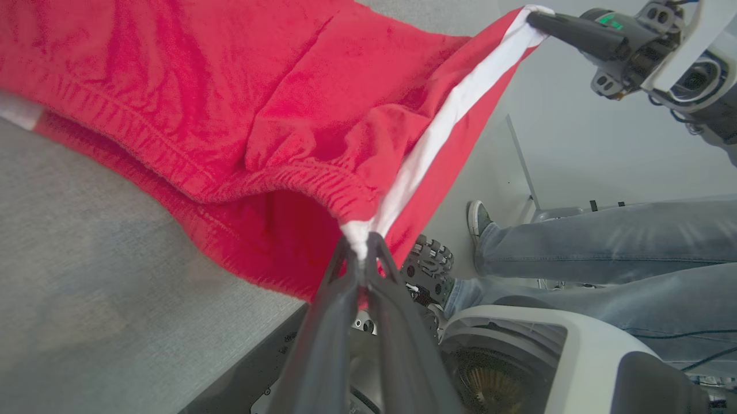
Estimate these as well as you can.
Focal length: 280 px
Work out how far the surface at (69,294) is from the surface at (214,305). 3 inches
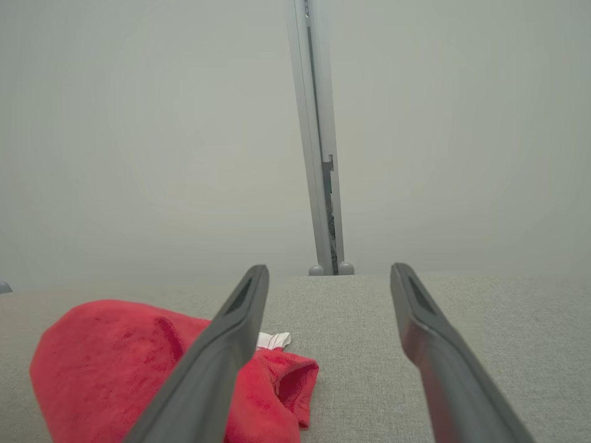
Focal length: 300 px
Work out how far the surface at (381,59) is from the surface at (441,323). 24 inches
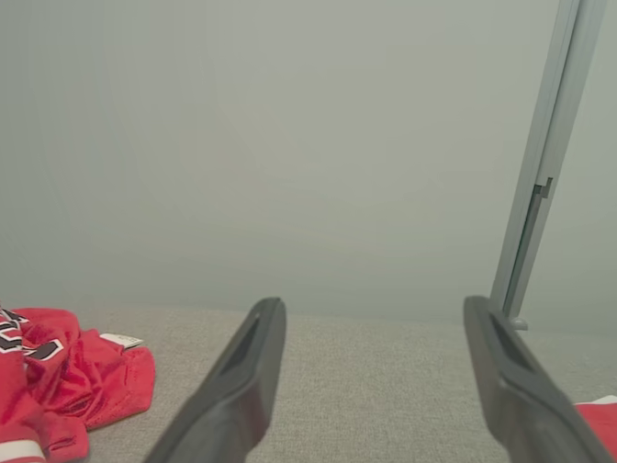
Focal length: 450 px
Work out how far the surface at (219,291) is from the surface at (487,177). 19 inches
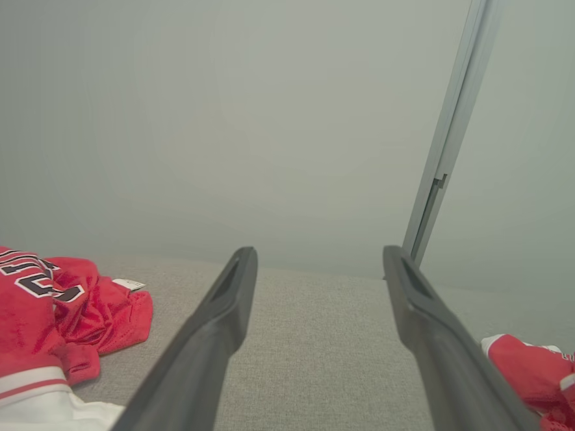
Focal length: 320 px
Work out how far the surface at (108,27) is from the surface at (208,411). 29 inches
